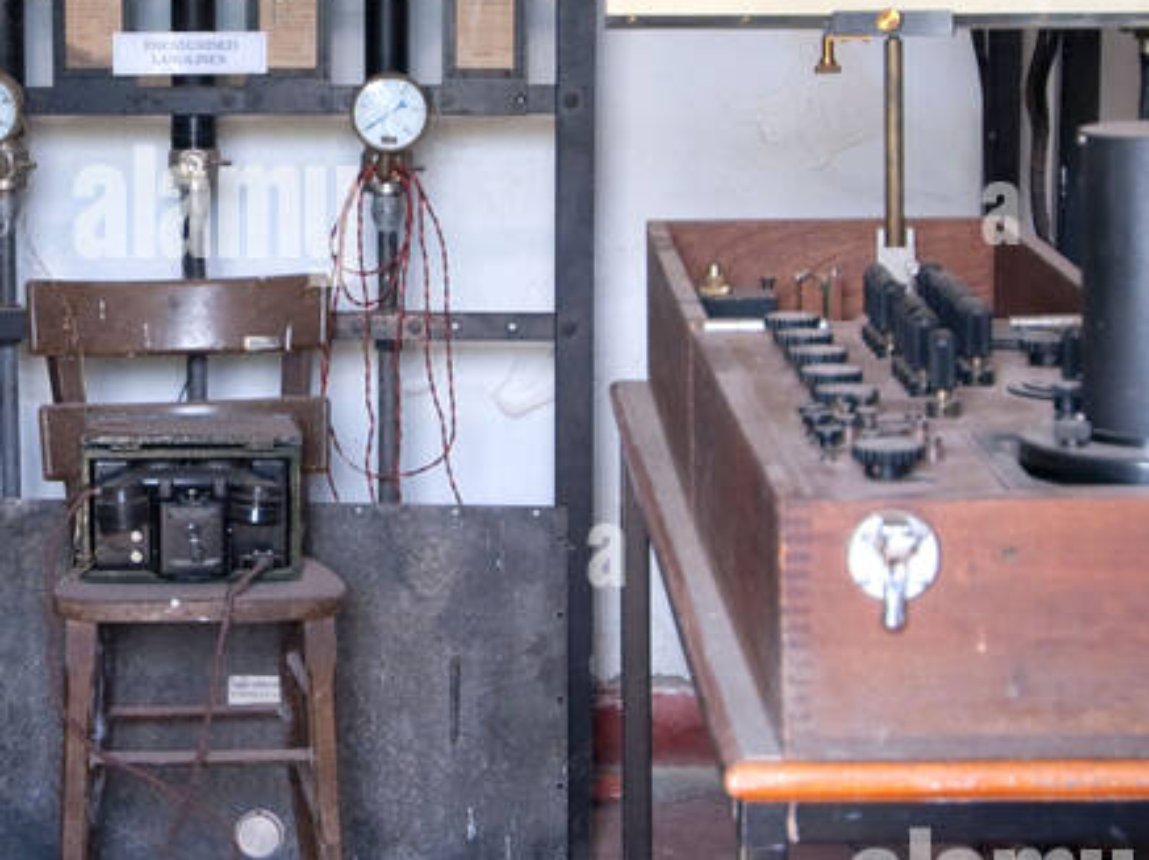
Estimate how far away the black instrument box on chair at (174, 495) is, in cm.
413.3
